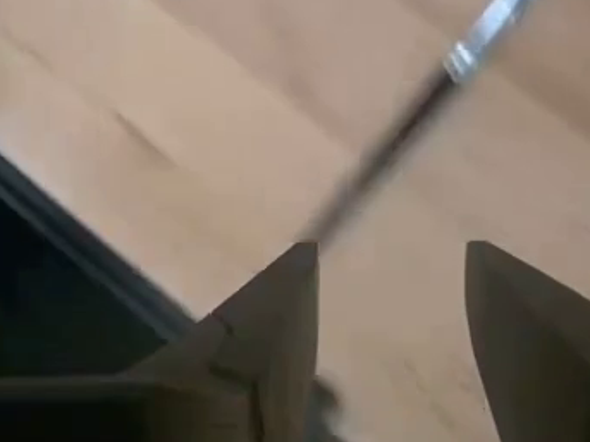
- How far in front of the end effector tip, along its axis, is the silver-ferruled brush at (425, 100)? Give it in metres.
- 0.070 metres
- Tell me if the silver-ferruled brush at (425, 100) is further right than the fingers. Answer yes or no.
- yes
